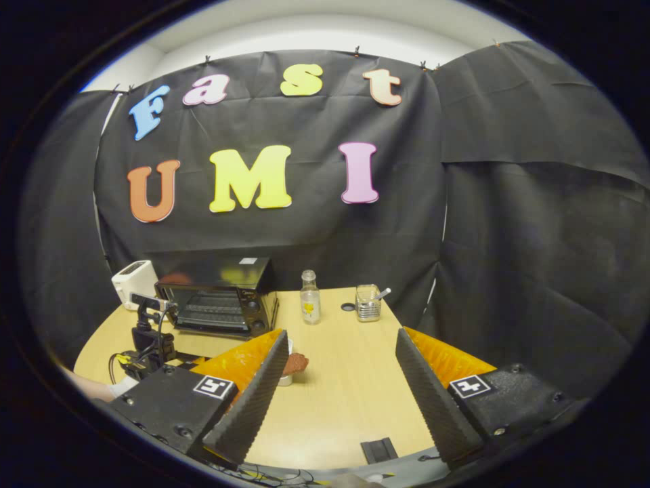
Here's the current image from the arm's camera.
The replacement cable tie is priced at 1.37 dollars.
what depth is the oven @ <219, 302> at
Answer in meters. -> 0.607
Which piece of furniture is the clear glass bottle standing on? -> The light wooden table.
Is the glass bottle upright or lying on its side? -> The glass bottle is upright.
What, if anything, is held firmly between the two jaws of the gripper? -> Nothing appears to be held.
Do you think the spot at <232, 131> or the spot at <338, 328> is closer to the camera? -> spot at <338, 328>
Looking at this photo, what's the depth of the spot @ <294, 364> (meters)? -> 0.359
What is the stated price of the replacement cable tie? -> The replacement cable tie is priced at 1.37 dollars.
